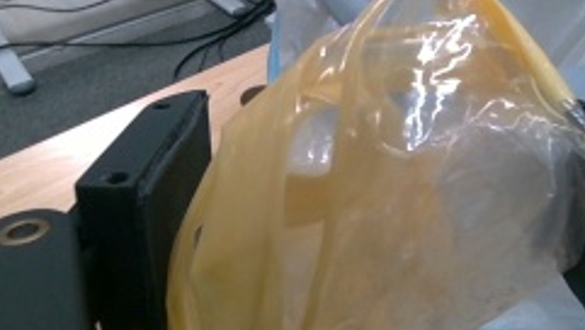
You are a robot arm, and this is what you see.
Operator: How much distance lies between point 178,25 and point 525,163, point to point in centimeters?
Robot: 185.3
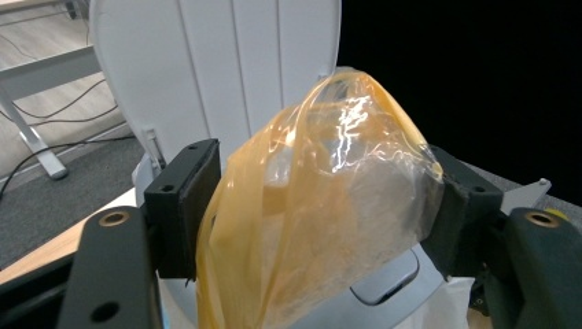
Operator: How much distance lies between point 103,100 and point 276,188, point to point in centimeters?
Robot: 214.0
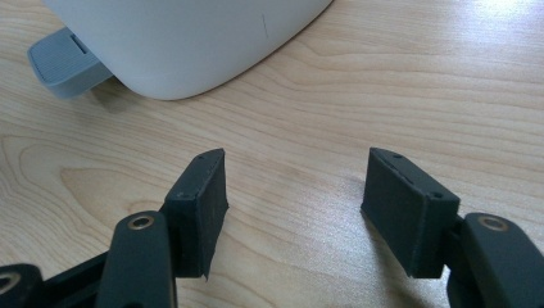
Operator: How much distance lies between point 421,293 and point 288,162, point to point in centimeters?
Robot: 6.9
